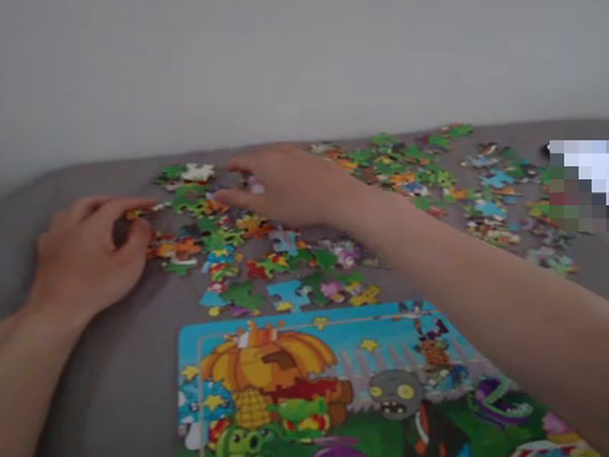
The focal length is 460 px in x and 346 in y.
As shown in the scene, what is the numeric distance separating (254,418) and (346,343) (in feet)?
0.277

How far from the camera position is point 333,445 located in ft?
0.899

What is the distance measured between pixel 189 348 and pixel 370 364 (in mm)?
121

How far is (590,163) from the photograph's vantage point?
0.448 metres

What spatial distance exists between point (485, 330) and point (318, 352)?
114 millimetres

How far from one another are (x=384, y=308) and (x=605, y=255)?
7.82 inches

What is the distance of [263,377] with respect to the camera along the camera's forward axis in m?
0.304

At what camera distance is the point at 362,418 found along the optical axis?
287 millimetres

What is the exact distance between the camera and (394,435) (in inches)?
11.00

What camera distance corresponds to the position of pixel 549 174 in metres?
0.473

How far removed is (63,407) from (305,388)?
0.145 meters

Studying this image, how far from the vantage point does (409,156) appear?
47.9 centimetres

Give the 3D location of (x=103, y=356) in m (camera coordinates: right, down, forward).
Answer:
(-0.133, 0.112, 0.307)

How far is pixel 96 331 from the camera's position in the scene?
12.69 inches

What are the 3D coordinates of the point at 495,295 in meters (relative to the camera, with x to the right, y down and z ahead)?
(0.101, 0.047, 0.252)

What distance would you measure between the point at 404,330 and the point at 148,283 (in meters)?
0.194

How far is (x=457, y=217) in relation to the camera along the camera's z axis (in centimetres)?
41.9

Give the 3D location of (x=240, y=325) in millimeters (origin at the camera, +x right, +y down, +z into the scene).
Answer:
(-46, 91, 332)
